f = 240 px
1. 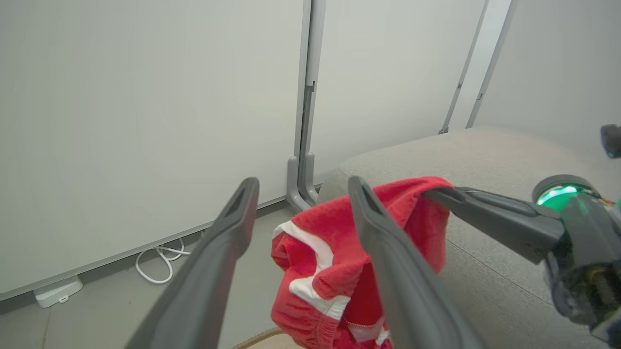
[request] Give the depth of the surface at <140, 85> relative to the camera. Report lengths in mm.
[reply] 504
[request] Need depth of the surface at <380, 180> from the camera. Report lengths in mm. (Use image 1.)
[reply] 533
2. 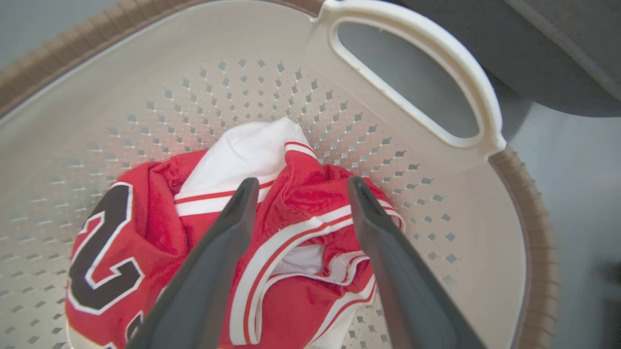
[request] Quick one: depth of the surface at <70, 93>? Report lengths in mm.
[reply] 105
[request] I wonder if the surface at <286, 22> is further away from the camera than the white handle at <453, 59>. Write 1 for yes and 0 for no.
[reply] 1
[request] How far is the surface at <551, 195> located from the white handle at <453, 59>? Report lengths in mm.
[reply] 354
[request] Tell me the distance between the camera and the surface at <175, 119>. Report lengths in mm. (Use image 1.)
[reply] 576
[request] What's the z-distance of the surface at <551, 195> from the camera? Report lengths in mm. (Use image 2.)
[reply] 310
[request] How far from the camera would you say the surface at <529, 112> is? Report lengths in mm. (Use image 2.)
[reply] 325
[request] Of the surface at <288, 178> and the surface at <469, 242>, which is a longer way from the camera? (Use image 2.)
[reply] surface at <288, 178>
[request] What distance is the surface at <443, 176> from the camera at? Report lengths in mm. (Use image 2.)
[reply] 142
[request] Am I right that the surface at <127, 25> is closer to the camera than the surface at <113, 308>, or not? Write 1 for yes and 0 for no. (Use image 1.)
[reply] 1
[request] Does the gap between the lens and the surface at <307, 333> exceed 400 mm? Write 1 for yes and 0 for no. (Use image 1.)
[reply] 0
